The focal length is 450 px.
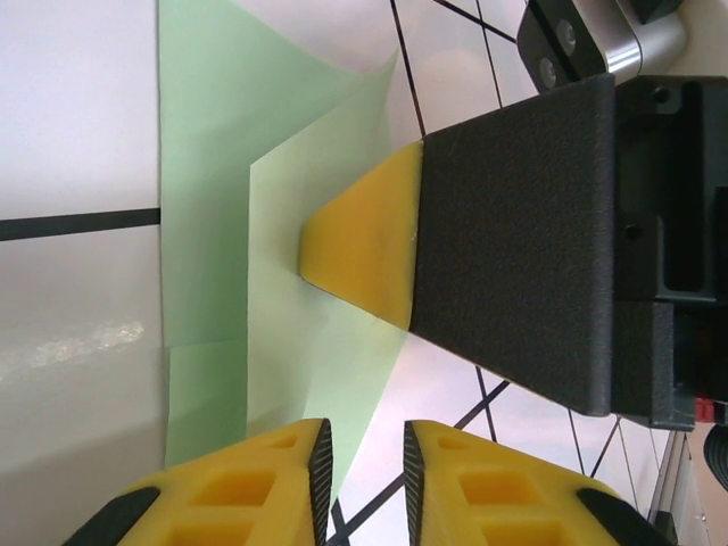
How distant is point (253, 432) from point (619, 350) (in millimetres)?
88

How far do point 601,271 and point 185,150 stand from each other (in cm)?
9.9

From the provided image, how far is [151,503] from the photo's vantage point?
60mm

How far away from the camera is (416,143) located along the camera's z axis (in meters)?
0.08

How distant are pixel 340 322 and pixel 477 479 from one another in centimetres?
8.1

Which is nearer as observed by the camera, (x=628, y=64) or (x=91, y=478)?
(x=91, y=478)

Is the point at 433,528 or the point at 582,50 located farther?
the point at 582,50

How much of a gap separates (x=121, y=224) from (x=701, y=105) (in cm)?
12.0

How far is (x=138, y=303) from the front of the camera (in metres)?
0.10

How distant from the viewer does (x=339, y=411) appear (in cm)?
14.0

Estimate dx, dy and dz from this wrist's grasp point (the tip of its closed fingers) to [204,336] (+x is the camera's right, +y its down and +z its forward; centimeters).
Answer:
(-4.0, -1.9, 1.7)

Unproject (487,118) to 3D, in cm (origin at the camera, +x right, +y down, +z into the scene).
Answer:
(2.1, -2.6, 7.5)

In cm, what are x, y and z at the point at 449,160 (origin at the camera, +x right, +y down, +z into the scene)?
(1.5, -2.0, 7.8)

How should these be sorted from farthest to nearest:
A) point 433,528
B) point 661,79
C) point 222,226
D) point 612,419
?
point 612,419 → point 222,226 → point 661,79 → point 433,528

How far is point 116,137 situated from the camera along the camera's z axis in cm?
10.2

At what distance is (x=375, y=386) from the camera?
15.4cm

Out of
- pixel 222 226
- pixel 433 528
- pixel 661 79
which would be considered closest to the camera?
pixel 433 528

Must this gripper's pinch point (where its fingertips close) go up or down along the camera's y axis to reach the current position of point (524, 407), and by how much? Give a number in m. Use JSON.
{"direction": "down", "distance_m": 0.036}

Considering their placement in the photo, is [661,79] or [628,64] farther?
[628,64]

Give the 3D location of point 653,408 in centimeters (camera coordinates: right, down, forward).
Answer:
(4.8, 2.2, 7.4)

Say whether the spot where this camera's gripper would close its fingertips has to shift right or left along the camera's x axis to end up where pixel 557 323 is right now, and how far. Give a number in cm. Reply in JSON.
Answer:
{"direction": "right", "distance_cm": 2.8}

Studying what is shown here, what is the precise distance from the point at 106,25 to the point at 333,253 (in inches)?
2.98

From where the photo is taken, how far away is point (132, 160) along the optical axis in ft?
0.34

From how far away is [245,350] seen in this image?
0.390 feet

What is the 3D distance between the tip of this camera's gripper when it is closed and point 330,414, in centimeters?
4.6

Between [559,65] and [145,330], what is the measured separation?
148 mm

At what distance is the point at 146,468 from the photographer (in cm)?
9.7
